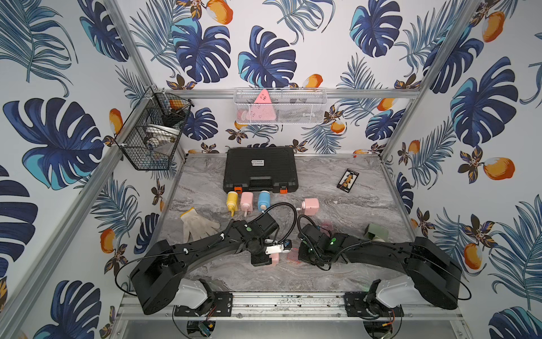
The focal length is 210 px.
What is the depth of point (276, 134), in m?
1.167
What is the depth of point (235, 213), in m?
0.996
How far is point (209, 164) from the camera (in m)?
1.201
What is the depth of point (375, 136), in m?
1.174
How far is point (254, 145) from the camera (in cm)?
123.6
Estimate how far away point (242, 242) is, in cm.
56.7
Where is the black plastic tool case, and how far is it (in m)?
(251, 167), 1.088 m
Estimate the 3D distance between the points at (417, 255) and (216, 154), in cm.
110.5
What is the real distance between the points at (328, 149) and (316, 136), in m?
0.141
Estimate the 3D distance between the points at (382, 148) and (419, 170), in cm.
31.4
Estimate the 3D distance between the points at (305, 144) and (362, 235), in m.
0.578
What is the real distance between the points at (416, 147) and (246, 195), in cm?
83.5
